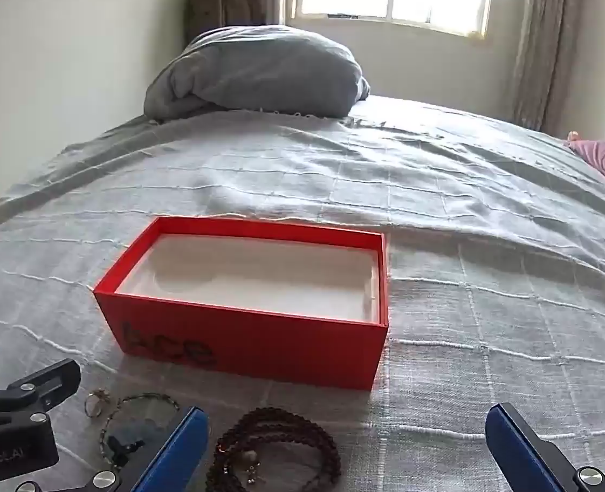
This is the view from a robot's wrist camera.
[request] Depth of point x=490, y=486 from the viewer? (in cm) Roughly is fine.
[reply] The camera is 12 cm from point x=490, y=486.
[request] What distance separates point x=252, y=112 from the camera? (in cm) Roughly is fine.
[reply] The depth is 81 cm.
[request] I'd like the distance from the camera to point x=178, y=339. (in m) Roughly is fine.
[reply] It's 0.19 m away.
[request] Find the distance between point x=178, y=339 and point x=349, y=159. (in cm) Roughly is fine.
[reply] That's roughly 45 cm.
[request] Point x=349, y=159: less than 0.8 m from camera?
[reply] yes
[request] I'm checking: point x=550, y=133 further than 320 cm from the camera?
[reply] no
